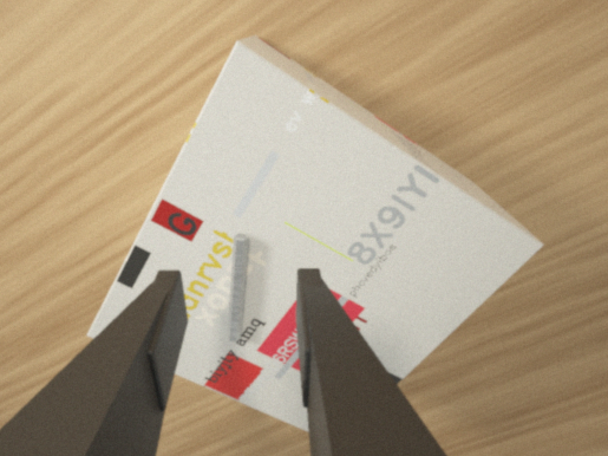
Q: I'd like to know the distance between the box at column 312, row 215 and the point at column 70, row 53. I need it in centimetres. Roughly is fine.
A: 17 centimetres
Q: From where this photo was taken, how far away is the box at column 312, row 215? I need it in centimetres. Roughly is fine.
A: 18 centimetres
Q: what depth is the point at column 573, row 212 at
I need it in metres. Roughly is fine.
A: 0.28 metres
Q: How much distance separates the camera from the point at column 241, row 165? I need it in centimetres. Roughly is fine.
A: 17 centimetres
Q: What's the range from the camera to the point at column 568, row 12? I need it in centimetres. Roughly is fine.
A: 23 centimetres
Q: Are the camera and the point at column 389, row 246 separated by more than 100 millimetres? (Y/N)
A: Y
